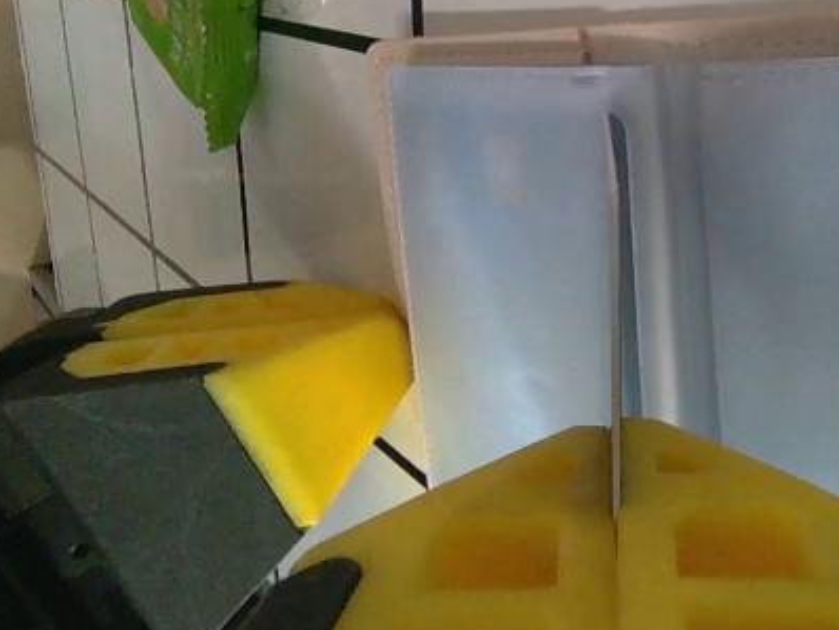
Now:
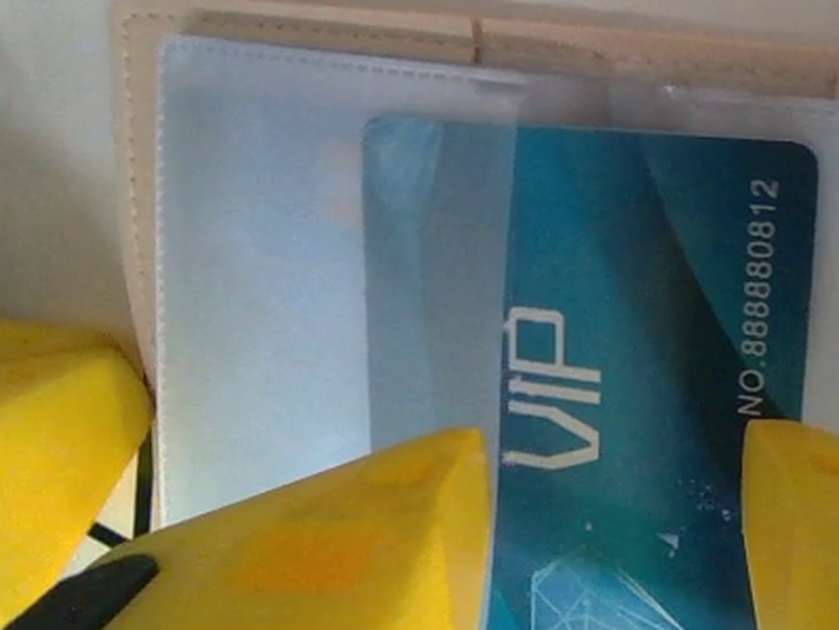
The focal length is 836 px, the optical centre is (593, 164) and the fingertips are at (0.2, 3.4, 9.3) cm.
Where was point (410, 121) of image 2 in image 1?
[544, 113]
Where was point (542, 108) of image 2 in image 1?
[631, 92]
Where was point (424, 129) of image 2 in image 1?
[553, 118]
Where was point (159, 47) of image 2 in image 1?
[386, 77]
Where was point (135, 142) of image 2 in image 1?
[394, 156]
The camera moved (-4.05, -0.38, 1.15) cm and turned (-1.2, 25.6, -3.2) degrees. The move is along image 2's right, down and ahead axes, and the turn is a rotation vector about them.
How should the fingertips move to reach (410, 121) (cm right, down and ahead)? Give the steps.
Same point in image 1: (544, 113)
Lens distortion: small
With the camera's turn undone = (544, 113) rotated by (1.2, -25.6, 3.2) degrees = (134, 72)
Parallax in x = 134 - 410 = -276 px
Pixels from centre = 134 - 593 = -459 px
Depth = (focal length · move right - pixels from centre · move ahead) / parallax = (836 · (-4.05) - (-459) · 1.15) / (-276) = (-3385.8 - (-527.85)) / (-276) = -2857.95 / (-276) = 10.4 cm
Right of the camera = (x - centre x) · depth / focal length = (410 - 593) · 10.4 / 836 = -2.3 cm
Down from the camera = (y - centre y) · depth / focal length = (121 - 164) · 10.4 / 836 = -0.5 cm
Offset = (right, down, depth) - fingertips = (-2.3, -0.5, 10.4) - (0.2, 3.4, 9.3) = (-2.5, -3.9, 1.1) cm
Would closing now pinch that exact spot? no
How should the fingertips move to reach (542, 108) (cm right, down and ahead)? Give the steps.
Same point in image 1: (631, 92)
Lens distortion: small
With the camera's turn undone = (631, 92) rotated by (1.2, -25.6, 3.2) degrees = (243, 58)
Parallax in x = 243 - 542 = -299 px
Pixels from centre = 243 - 593 = -350 px
Depth = (focal length · move right - pixels from centre · move ahead) / parallax = (836 · (-4.05) - (-350) · 1.15) / (-299) = (-3385.8 - (-402.5)) / (-299) = -2983.3 / (-299) = 10.0 cm
Right of the camera = (x - centre x) · depth / focal length = (542 - 593) · 10.0 / 836 = -0.6 cm
Down from the camera = (y - centre y) · depth / focal length = (108 - 164) · 10.0 / 836 = -0.7 cm
Offset = (right, down, depth) - fingertips = (-0.6, -0.7, 10.0) - (0.2, 3.4, 9.3) = (-0.8, -4.1, 0.7) cm
Would closing now pinch that exact spot? no
